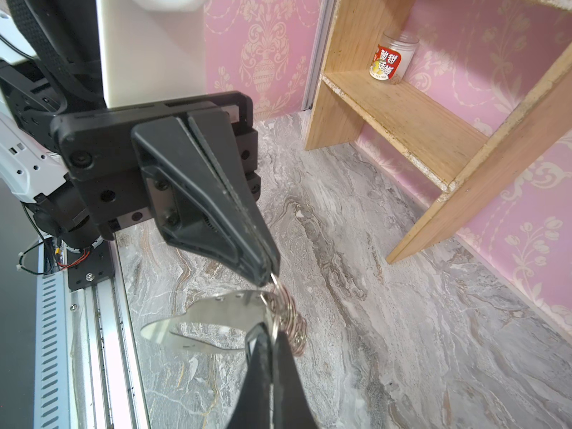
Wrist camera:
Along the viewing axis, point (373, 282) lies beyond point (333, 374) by 0.111 meters.
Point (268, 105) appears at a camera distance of 0.869 meters.
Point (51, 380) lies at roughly 0.334 meters from the camera.
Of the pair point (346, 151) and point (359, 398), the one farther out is point (346, 151).
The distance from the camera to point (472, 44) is 0.503 meters.
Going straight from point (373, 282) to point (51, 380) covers 0.559 meters.
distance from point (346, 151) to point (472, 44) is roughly 0.355 meters
